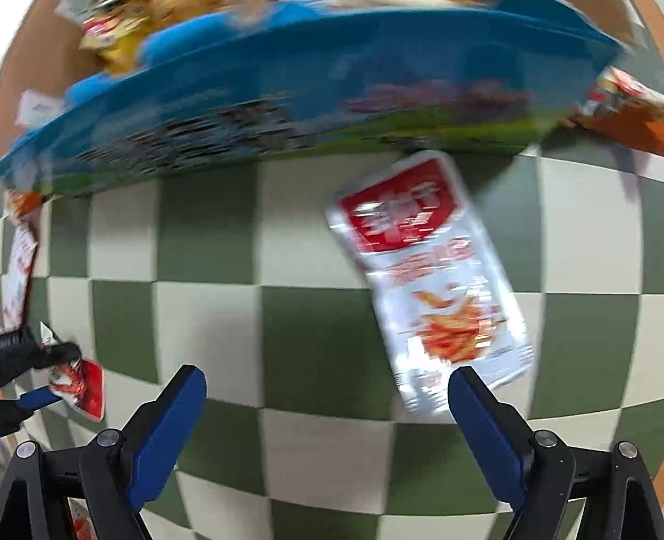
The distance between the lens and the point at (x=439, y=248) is 14 cm.
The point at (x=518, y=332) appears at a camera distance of 14 cm.
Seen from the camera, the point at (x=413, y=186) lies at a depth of 15 cm.
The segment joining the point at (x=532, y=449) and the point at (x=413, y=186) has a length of 12 cm.
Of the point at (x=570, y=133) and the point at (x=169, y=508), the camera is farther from the point at (x=169, y=508).
